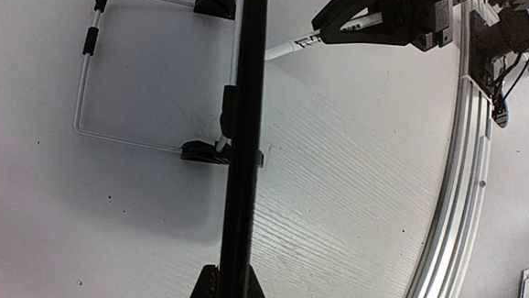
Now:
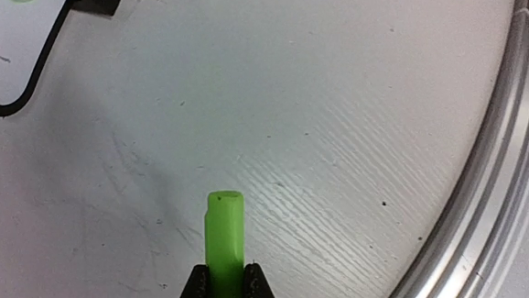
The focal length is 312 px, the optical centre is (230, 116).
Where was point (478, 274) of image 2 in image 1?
[456, 253]
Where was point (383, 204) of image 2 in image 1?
[403, 231]
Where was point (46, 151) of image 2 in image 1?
hidden
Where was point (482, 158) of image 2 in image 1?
[448, 188]
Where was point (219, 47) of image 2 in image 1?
[319, 171]
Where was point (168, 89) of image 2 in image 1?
[301, 202]
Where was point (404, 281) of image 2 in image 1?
[419, 265]
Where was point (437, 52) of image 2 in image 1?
[418, 134]
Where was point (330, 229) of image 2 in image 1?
[383, 250]
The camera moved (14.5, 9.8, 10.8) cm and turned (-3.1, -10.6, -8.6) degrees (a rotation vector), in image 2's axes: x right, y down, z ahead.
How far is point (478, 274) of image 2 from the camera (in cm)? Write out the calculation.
In image 1: (456, 253)
Lens distortion: too large to triangulate
Depth by eye: about 16.2 cm
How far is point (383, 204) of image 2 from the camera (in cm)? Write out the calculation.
In image 1: (403, 231)
Lens distortion: too large to triangulate
Depth by eye: about 17.6 cm
